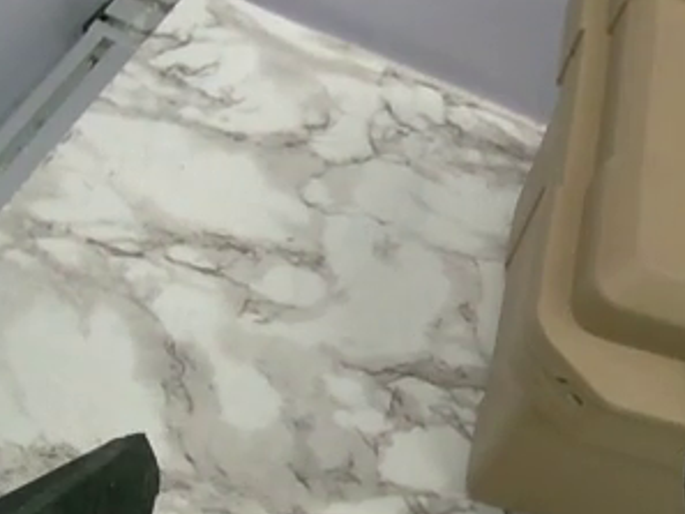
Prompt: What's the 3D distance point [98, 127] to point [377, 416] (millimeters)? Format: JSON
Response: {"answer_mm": 237}

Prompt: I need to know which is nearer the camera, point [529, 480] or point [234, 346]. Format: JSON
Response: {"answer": "point [529, 480]"}

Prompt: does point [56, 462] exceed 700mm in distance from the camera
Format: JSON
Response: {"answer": false}

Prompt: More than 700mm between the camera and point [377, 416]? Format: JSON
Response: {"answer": false}

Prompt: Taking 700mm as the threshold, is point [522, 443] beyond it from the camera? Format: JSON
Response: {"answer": false}

